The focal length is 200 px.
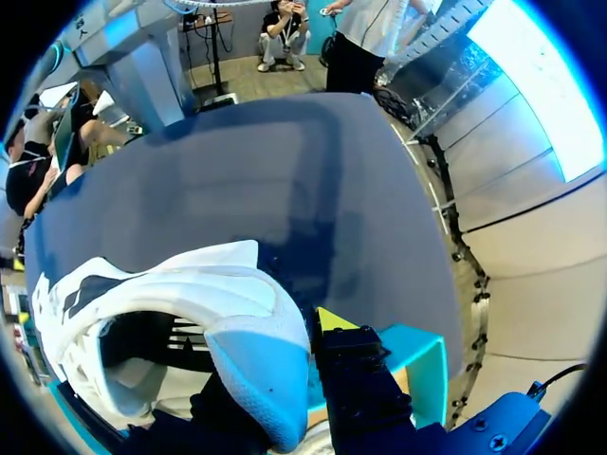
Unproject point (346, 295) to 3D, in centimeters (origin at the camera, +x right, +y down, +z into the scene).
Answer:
(8.9, 12.6, 37.9)

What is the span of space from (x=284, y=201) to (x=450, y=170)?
1.808 metres

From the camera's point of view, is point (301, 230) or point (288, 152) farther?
point (288, 152)

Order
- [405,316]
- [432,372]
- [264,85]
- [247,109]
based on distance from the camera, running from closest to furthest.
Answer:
[432,372] → [405,316] → [247,109] → [264,85]

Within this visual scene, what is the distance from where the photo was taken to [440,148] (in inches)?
59.38

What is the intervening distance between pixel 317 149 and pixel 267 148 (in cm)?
11.6

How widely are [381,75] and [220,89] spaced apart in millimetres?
1575

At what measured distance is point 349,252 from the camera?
15.76 inches

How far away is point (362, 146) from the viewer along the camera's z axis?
18.58 inches

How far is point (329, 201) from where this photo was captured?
1.374ft

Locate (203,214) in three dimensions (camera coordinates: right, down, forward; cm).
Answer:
(-19.8, -3.5, 36.9)

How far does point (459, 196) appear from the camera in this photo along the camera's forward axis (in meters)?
1.299

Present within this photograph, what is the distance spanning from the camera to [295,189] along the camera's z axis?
1.355 feet

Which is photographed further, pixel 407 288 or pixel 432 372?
pixel 407 288

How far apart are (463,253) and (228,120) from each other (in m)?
1.920

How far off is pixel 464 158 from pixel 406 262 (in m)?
1.566

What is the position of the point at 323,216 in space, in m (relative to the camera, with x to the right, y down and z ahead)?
(0.045, -0.032, 0.409)

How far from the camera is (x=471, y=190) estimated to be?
3.815 ft

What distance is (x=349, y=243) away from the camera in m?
0.405

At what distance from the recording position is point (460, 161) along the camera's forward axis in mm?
1270

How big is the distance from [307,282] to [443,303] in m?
0.380

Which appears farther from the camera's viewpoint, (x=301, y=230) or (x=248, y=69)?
(x=248, y=69)

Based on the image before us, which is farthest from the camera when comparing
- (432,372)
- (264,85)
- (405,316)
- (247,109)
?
(264,85)
